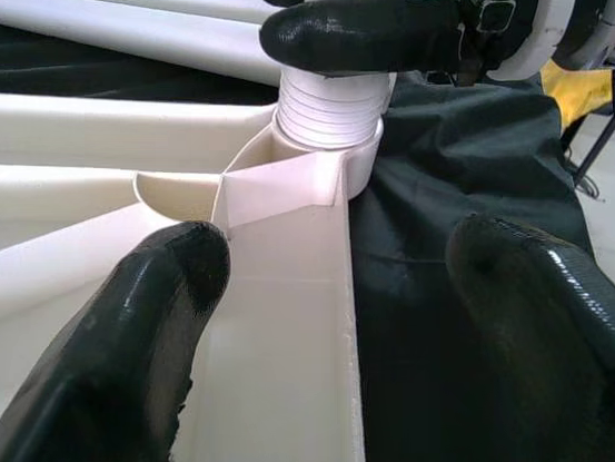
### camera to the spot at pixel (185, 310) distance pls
Estimated at 7 cm.

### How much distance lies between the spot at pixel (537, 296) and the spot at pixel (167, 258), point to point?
That's roughly 6 cm.

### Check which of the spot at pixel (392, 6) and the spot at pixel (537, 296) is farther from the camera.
Looks like the spot at pixel (392, 6).

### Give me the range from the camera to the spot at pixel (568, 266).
That's 7 cm.

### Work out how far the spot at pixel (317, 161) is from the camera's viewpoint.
About 22 cm from the camera.

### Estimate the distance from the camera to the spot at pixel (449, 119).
31 cm, roughly.

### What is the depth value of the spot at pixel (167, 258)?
Around 7 cm.

